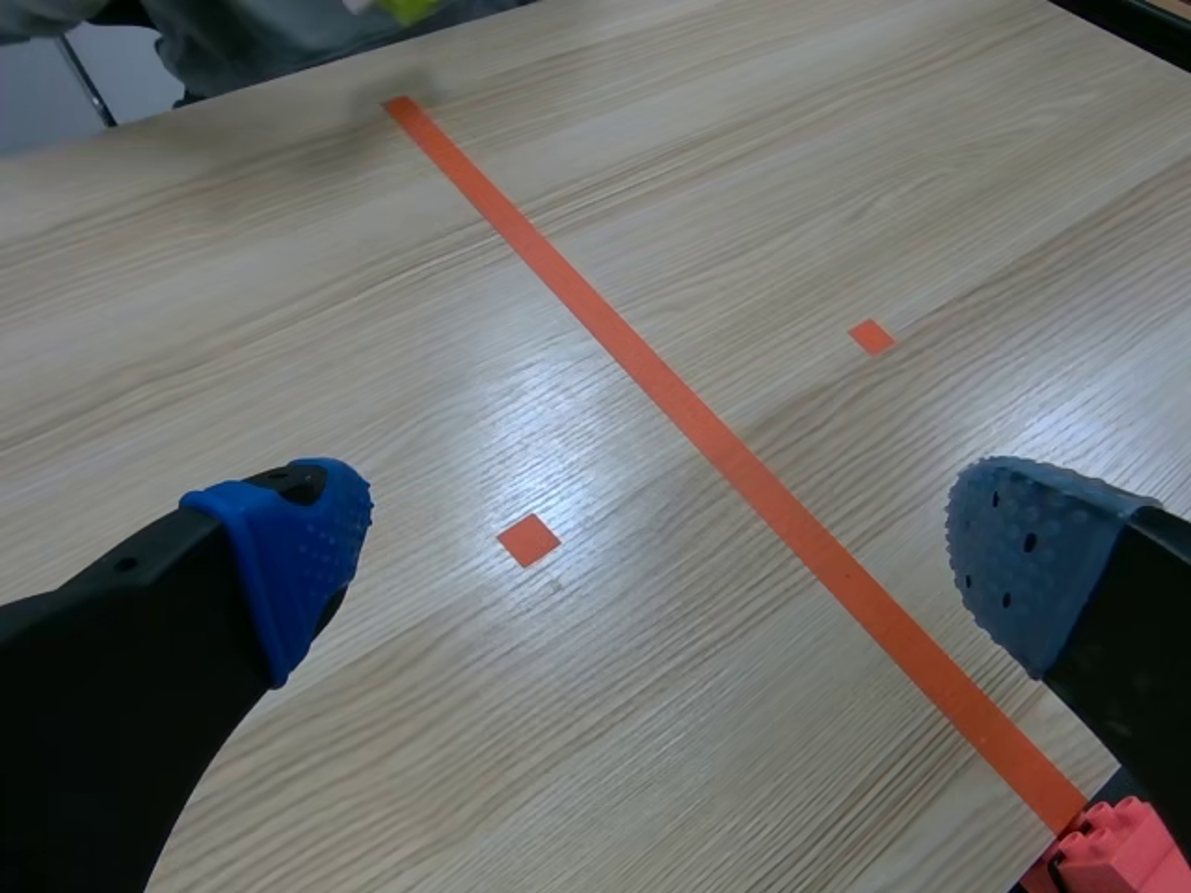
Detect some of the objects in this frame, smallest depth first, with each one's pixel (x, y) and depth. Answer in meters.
1. red toy block: [1126, 847], 0.225 m
2. orange tape strip: [996, 739], 0.278 m
3. orange tape square: [529, 540], 0.314 m
4. orange tape square: [869, 335], 0.381 m

